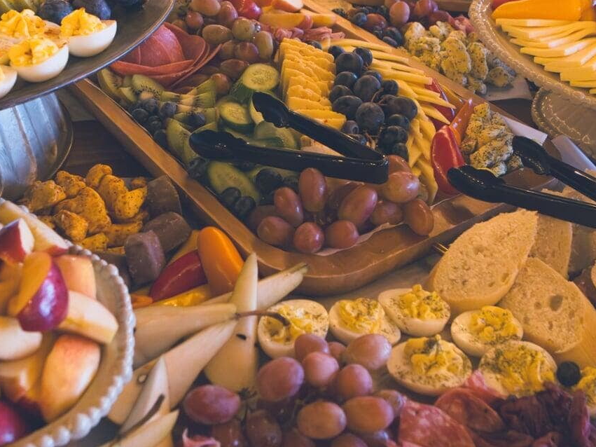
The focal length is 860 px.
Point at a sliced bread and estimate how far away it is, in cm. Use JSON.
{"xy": [484, 260], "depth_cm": 67.1}
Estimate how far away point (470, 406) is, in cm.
58.6
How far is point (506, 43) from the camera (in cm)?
84.1
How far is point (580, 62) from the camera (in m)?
0.768
